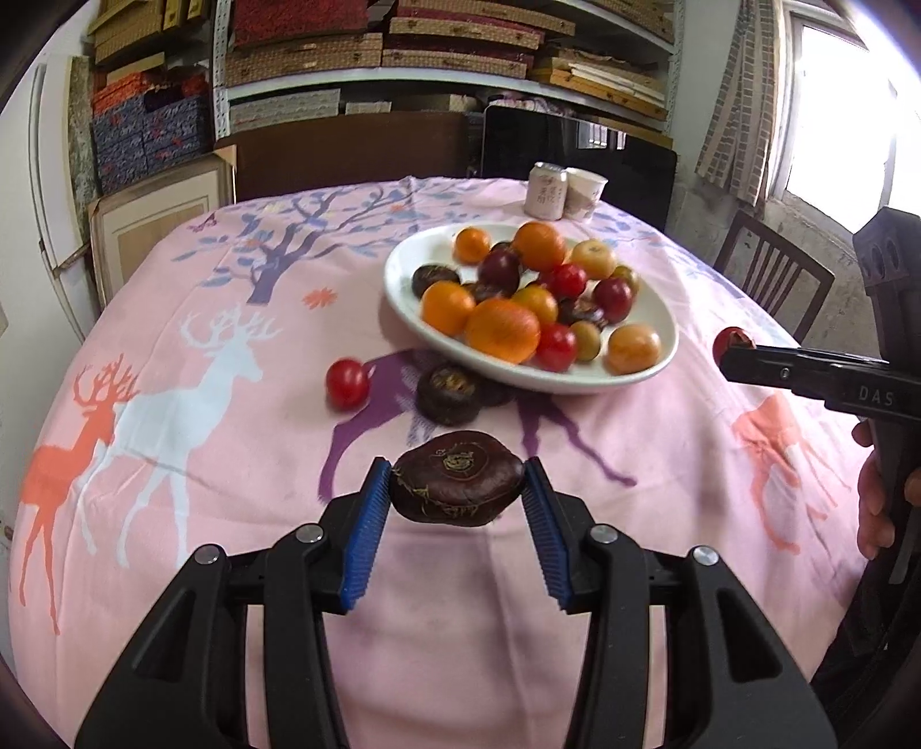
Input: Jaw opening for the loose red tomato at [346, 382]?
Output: 2.7 centimetres
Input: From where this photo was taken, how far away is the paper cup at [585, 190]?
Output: 49.7 centimetres
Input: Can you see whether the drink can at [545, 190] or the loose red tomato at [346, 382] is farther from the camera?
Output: the drink can
